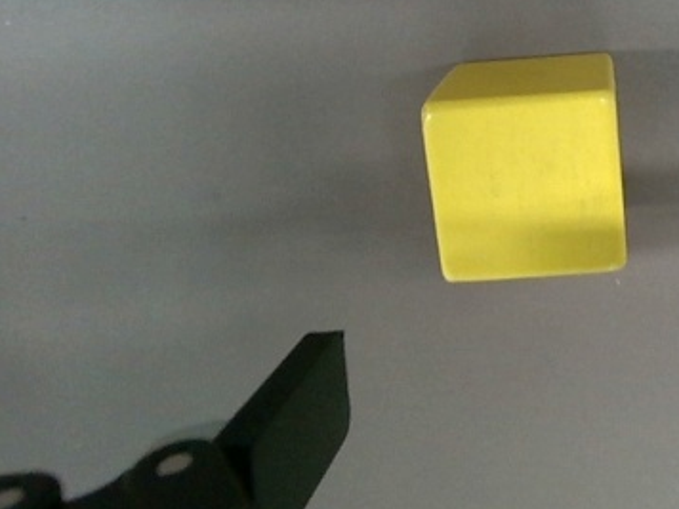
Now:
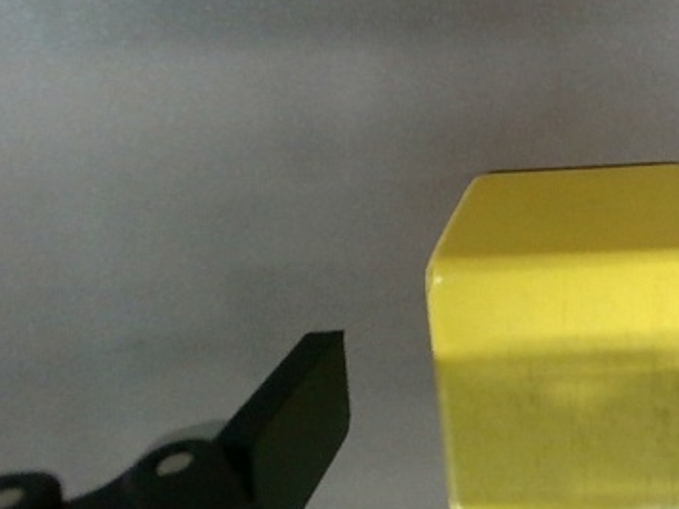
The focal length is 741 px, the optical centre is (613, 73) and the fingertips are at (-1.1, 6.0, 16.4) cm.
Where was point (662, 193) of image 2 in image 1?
[586, 67]
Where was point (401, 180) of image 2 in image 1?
[401, 67]
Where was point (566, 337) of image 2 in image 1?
[514, 150]
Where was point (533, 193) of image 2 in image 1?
[496, 70]
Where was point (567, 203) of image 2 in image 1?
[519, 74]
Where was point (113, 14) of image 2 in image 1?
out of view
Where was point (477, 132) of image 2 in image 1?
[457, 32]
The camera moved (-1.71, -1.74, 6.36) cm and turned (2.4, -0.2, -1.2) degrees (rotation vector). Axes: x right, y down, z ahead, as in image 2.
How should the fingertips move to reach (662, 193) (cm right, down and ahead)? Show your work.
Match in image 1: (586, 67)
Lens distortion: small
Corrected for the turn = (586, 67) rotated by (-2.4, 0.2, 1.2) degrees = (588, 98)
Parallax in y = 98 - 193 = -95 px
Pixels from centre = 98 - 73 = 25 px
Depth = (focal length * move down - pixels from centre * move ahead) / parallax = (741 * (-1.74) - 25 * 6.36) / (-95) = (-1289.34 - 159) / (-95) = -1448.34 / (-95) = 15.2 cm
Right of the camera = (x - centre x) * depth / focal length = (662 - 613) * 15.2 / 741 = 1.0 cm
Down from the camera = (y - centre y) * depth / focal length = (193 - 73) * 15.2 / 741 = 2.5 cm
Offset = (right, down, depth) - fingertips = (1.0, 2.5, 15.2) - (-1.1, 6.0, 16.4) = (2.1, -3.5, -1.2) cm
Is that point where the fingertips would close? no
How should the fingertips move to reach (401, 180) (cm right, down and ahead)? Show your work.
Match in image 1: (401, 67)
Lens distortion: small
Corrected for the turn = (401, 67) rotated by (-2.4, 0.2, 1.2) degrees = (404, 94)
Parallax in y = 94 - 180 = -86 px
Pixels from centre = 94 - 73 = 21 px
Depth = (focal length * move down - pixels from centre * move ahead) / parallax = (741 * (-1.74) - 21 * 6.36) / (-86) = (-1289.34 - 133.56) / (-86) = -1422.9 / (-86) = 16.5 cm
Right of the camera = (x - centre x) * depth / focal length = (401 - 613) * 16.5 / 741 = -4.7 cm
Down from the camera = (y - centre y) * depth / focal length = (180 - 73) * 16.5 / 741 = 2.4 cm
Offset = (right, down, depth) - fingertips = (-4.7, 2.4, 16.5) - (-1.1, 6.0, 16.4) = (-3.6, -3.6, 0.1) cm
Is that point where the fingertips would close? no
